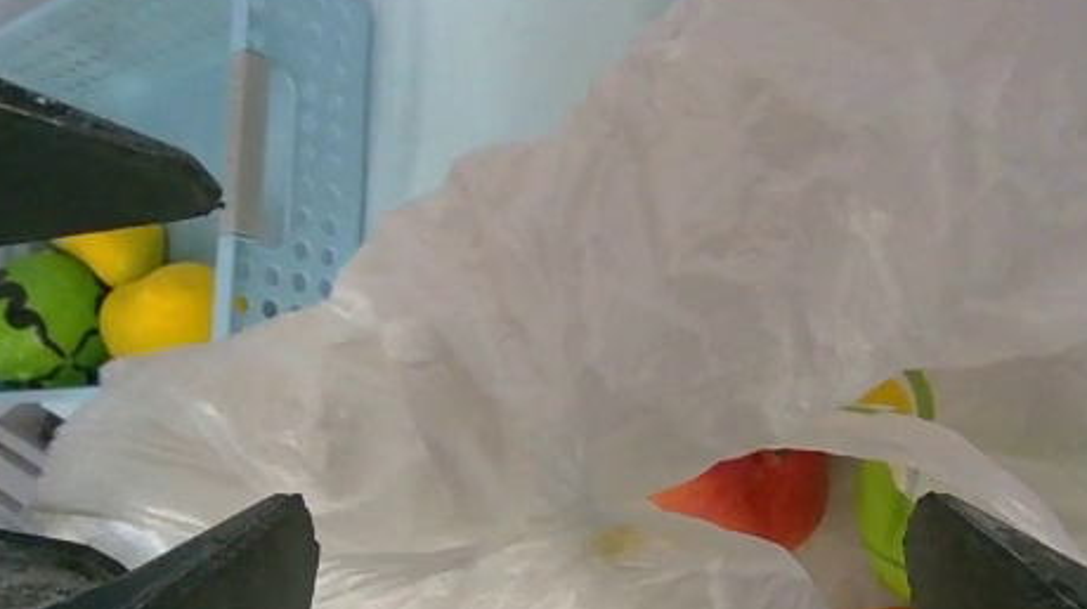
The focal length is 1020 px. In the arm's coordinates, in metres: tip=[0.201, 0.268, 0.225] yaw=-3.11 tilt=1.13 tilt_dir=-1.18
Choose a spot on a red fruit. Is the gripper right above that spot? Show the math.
Red fruit: pixel (754, 494)
Spot straight below the gripper: (1013, 527)
Offset right in the picture: about -0.070 m
Offset up in the picture: about 0.010 m
Picture right, in the arm's axes = (cos(yaw), sin(yaw)) = (cos(-3.11), sin(-3.11)) = (-1.000, -0.032)
Picture up, in the arm's axes = (-sin(yaw), cos(yaw)) = (0.032, -1.000)
Move = offset right * picture right + offset up * picture up = -0.070 * (-1.000, -0.032) + 0.010 * (0.032, -1.000) = (0.070, -0.008) m
New position = tip + move = (0.201, 0.268) + (0.070, -0.008) = (0.271, 0.260) m
Length of the move = sqrt(0.070^2 + (-0.008)^2) = 0.070 m
Lined up (within 0.02 m)? 0.070 >= 0.02, so no
